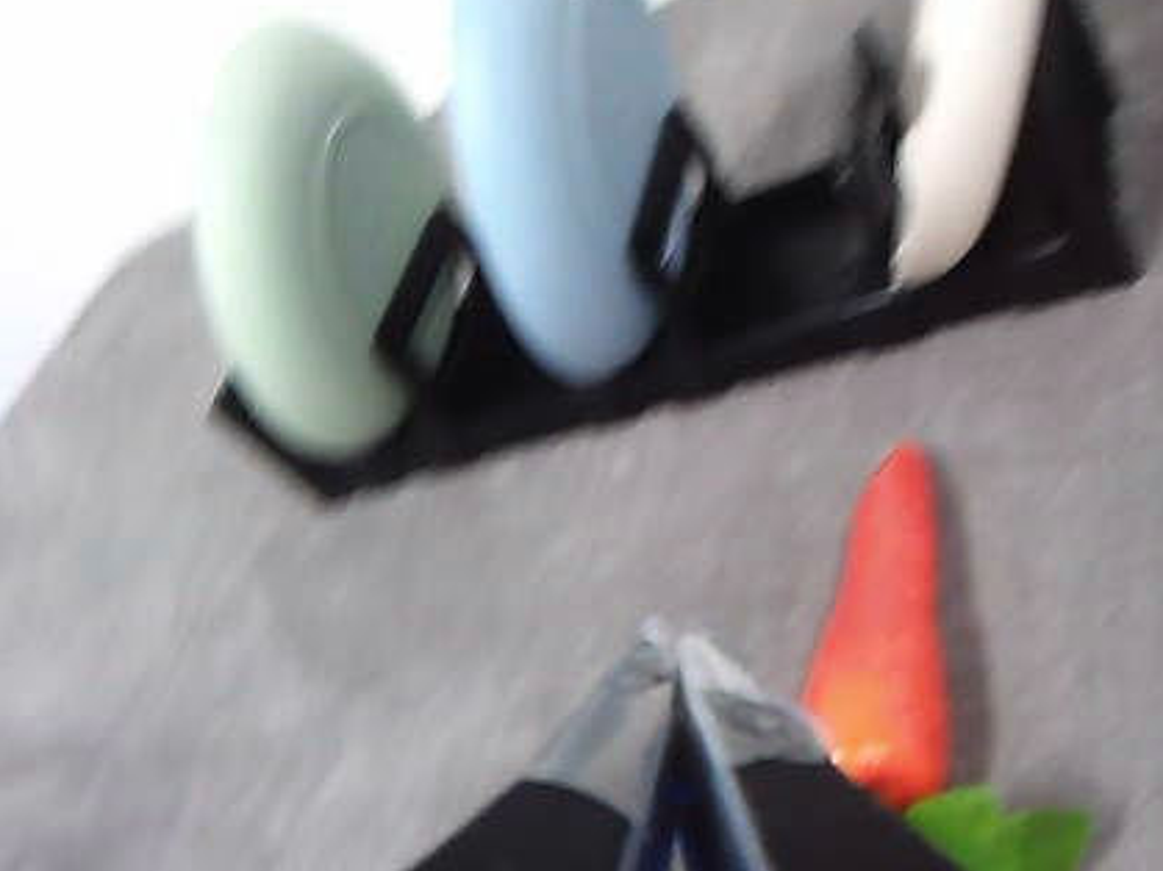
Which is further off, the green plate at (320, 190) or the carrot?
the green plate

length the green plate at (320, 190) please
17.1 centimeters

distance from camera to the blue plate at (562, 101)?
42.0 centimeters

